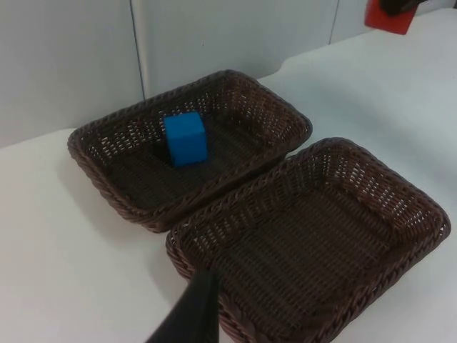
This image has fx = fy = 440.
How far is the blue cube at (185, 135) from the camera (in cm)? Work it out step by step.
Actual span ~ 6.8 cm
Opposite edges: (181, 113), (191, 163)
Span in pixels = sqrt((191 - 181)**2 + (163 - 113)**2) = 51 px
Depth = focal length * actual span / span in pixels = 440 * 6.8 / 51 = 58.7 cm
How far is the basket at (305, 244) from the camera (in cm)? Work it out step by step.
Actual span ~ 19.2 cm
Opposite edges: (259, 177), (364, 309)
Span in pixels = sqrt((364 - 259)**2 + (309 - 177)**2) = 169 px
Depth = focal length * actual span / span in pixels = 440 * 19.2 / 169 = 50.0 cm
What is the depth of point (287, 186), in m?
0.560
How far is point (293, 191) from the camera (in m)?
0.571
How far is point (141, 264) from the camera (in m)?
0.521
